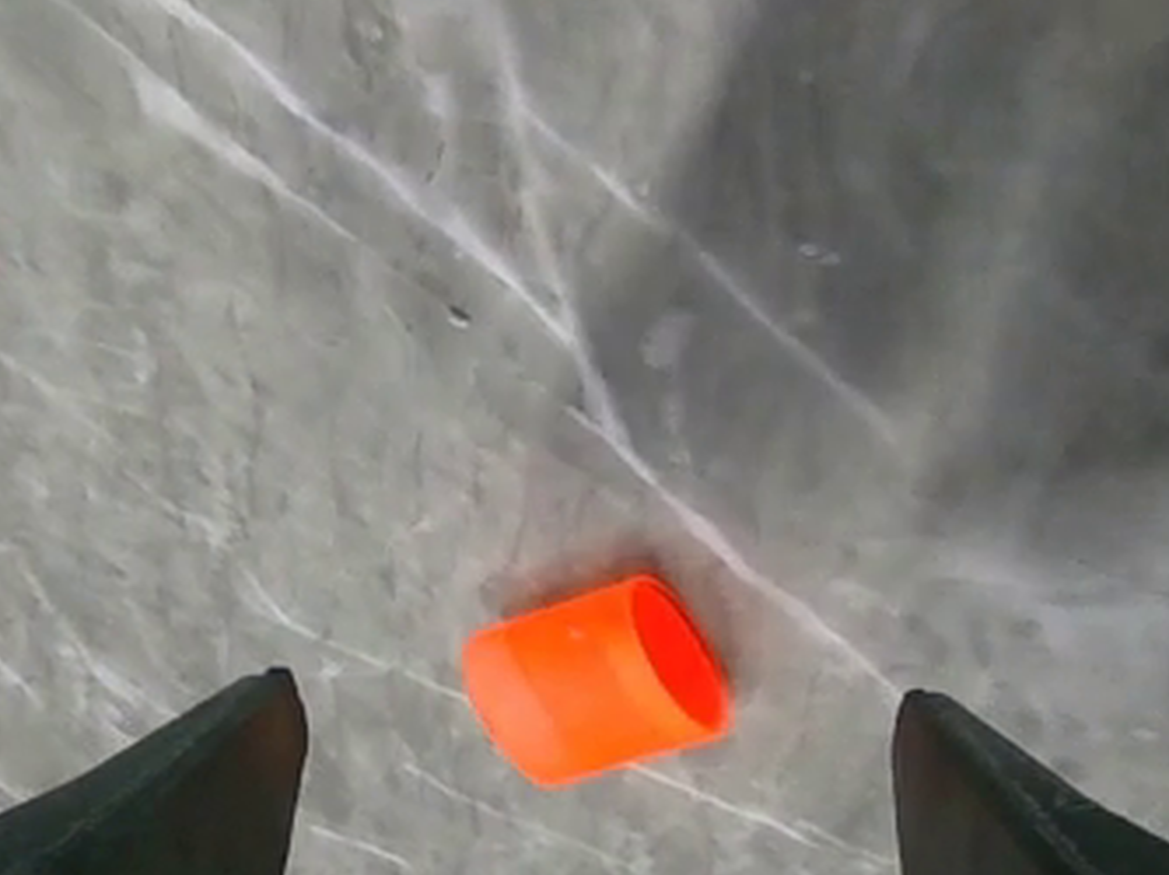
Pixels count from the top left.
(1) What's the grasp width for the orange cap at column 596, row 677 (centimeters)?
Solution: Around 3.3 centimeters across.
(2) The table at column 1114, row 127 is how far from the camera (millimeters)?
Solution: That's 140 millimeters.
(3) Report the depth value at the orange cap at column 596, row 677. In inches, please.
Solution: 7.4 inches.
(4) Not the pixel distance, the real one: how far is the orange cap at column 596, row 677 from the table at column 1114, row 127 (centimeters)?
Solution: Just about 9.5 centimeters.
